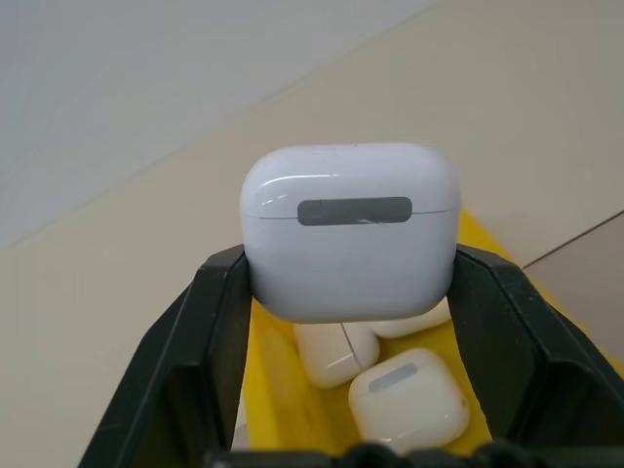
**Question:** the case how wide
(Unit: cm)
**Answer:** About 4.7 cm

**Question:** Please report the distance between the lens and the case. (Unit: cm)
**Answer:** About 8.3 cm

